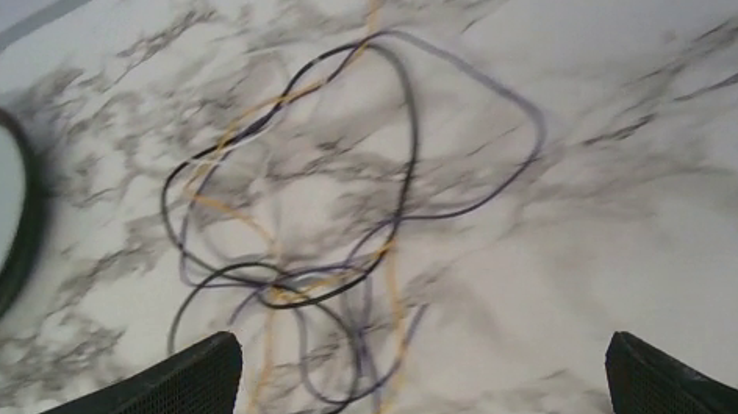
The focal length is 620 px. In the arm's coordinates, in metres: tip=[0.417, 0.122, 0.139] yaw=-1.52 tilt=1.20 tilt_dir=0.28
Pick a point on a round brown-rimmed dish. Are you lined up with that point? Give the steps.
Round brown-rimmed dish: at (3, 288)
Spot straight below the gripper: (568, 382)
Offset right in the image ≈ -0.387 m
Offset up in the image ≈ 0.078 m
Image right, in the arm's axes = (cos(yaw), sin(yaw)) = (cos(-1.52), sin(-1.52)) = (0.051, -0.999)
Image up, in the arm's axes = (-sin(yaw), cos(yaw)) = (0.999, 0.051)
Move = offset right · image right + offset up · image up = -0.387 · (0.051, -0.999) + 0.078 · (0.999, 0.051) = (0.058, 0.391) m
Target = tip + move = (0.417, 0.122) + (0.058, 0.391) = (0.475, 0.513) m
Distance to move = √(0.058² + 0.391²) = 0.395 m
Lined up (within 0.02 m)? 0.395 ≥ 0.02, so no
